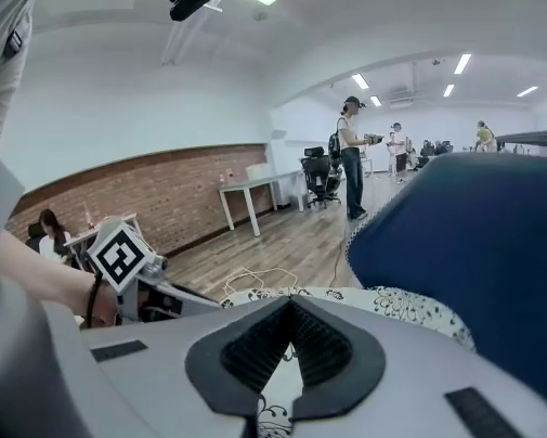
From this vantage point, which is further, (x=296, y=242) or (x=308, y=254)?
(x=296, y=242)

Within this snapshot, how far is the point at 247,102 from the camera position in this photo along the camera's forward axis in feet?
8.866

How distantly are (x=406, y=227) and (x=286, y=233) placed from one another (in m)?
2.006

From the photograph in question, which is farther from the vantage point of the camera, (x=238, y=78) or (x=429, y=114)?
(x=429, y=114)

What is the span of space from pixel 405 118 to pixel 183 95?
6.809 m

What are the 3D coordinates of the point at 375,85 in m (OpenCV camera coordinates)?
(3.254, -4.464, 3.865)

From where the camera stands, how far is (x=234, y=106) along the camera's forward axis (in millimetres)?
2550

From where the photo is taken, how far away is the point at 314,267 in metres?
1.364

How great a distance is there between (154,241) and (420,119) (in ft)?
26.538

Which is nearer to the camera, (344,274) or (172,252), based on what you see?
(344,274)

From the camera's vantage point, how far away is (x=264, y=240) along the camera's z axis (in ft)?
7.078

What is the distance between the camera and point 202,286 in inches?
56.59

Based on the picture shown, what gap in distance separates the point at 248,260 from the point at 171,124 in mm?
2140

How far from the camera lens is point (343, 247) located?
1.534 metres

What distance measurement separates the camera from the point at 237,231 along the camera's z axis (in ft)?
8.924

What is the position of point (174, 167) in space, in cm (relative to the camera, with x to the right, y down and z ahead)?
(-144.8, -73.9, 217.9)

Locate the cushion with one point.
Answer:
[407, 304]

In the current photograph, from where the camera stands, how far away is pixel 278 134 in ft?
10.487
